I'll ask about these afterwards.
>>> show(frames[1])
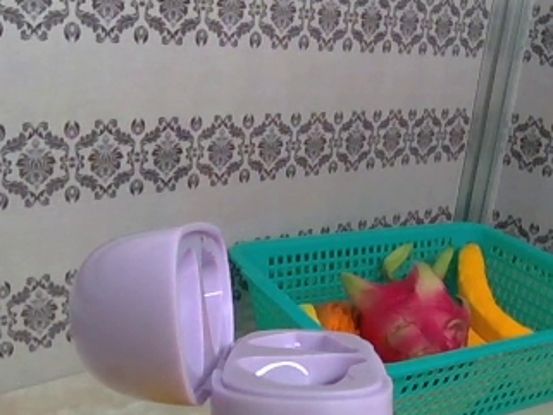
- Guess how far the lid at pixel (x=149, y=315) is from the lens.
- 7.3 cm.
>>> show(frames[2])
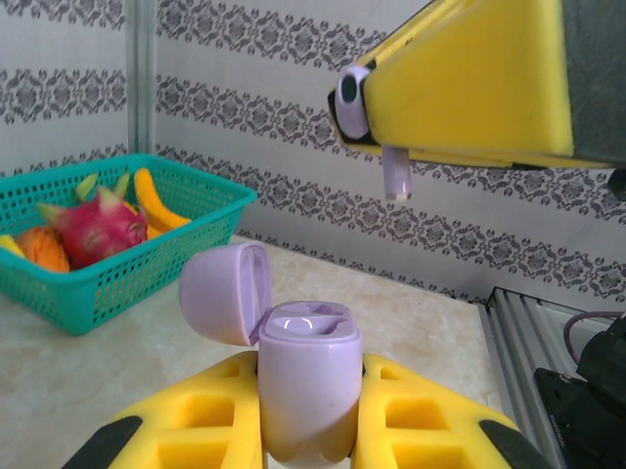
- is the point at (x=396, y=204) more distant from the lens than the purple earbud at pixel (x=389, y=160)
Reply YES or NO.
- YES.
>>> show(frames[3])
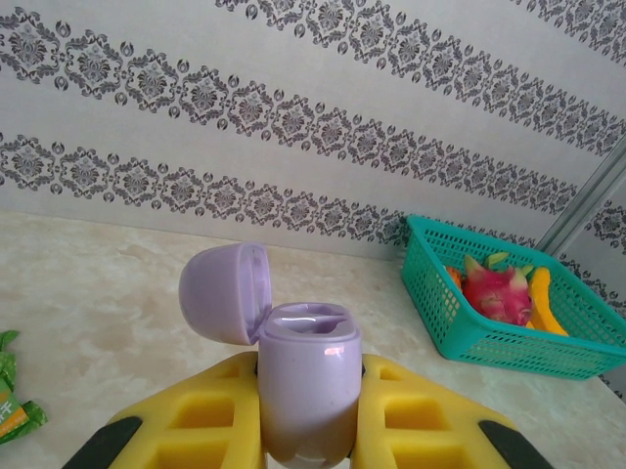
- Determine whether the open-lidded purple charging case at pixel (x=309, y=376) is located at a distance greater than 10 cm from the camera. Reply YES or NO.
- NO.
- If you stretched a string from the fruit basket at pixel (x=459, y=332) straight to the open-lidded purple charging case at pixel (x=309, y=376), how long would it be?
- 48.6 cm.
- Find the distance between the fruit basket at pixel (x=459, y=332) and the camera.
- 50.2 cm.
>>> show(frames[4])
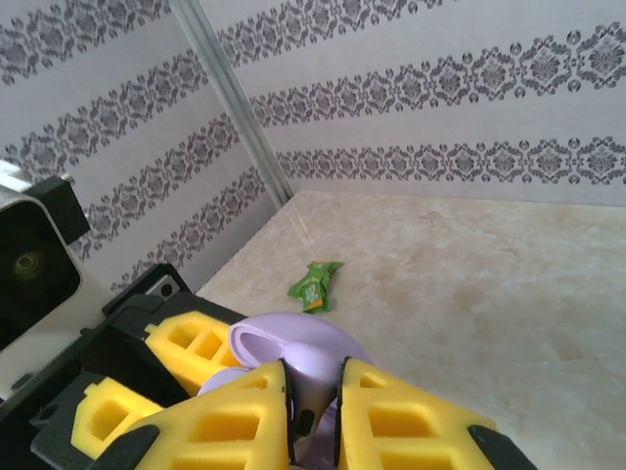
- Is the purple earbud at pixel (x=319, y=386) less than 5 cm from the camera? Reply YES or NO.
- NO.
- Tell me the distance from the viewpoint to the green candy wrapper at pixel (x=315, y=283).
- 59.7 cm.
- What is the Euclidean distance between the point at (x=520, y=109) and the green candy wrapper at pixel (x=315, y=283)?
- 37.6 cm.
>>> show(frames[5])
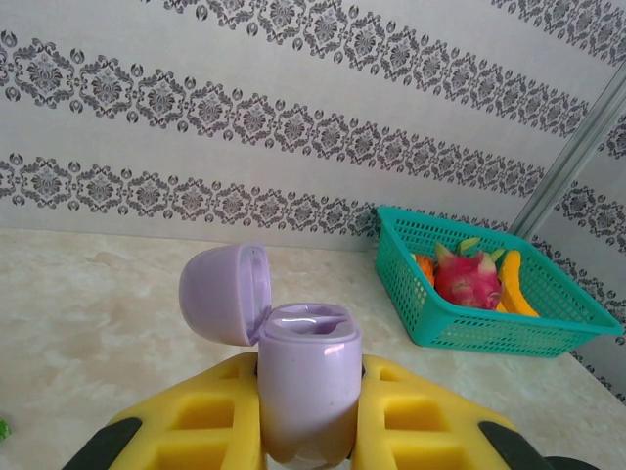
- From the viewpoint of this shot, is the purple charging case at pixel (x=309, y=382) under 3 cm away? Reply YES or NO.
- NO.
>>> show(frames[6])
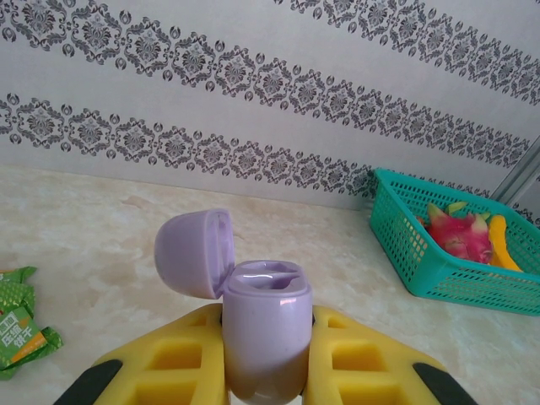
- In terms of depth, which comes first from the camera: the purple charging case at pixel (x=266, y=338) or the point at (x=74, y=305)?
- The purple charging case at pixel (x=266, y=338).
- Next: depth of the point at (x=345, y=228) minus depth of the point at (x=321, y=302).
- 18.2 cm.
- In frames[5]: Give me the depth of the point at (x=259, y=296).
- 9.3 cm.
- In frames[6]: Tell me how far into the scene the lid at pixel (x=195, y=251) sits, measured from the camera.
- 8.2 cm.
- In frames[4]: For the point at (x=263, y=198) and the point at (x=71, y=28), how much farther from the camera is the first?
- 32.9 cm.
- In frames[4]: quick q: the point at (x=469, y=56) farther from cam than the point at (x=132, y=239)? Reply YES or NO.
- NO.
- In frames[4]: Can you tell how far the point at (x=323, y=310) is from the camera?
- 57.7 cm.
